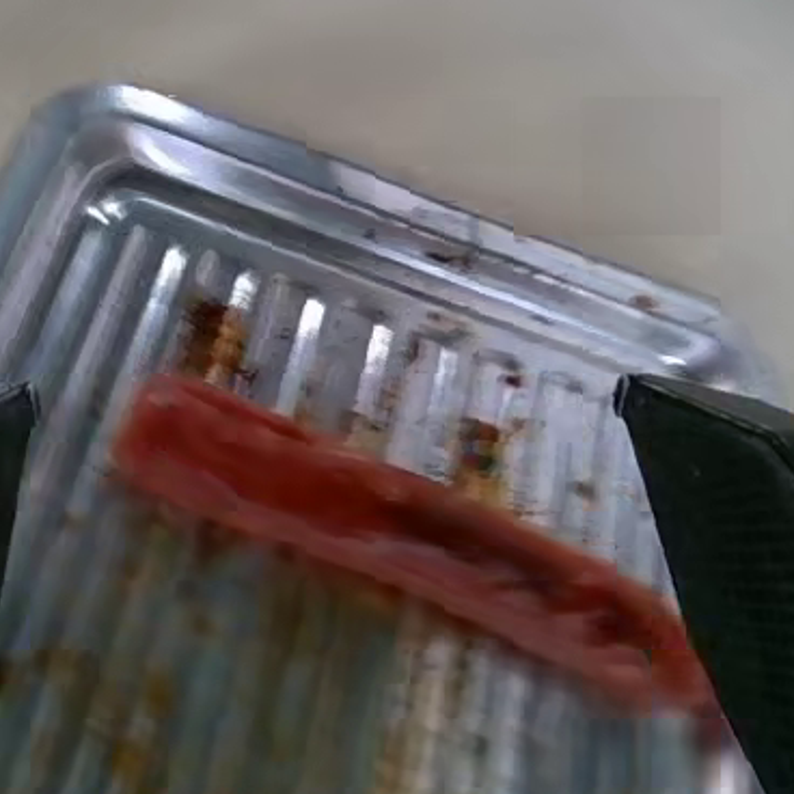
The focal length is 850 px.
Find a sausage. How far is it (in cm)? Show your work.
Position in the image: (413, 538)
Opposite edges: (414, 598), (459, 495)
Size in the image = √((459 − 414)² + (598 − 495)²) = 112 px
Physical size ≈ 1.7 cm
Depth = focal length × physical size / size in the image = 850 × 1.7 / 112 = 12.9 cm
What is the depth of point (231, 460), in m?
0.129
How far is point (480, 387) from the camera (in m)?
0.153
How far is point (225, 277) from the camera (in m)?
0.150
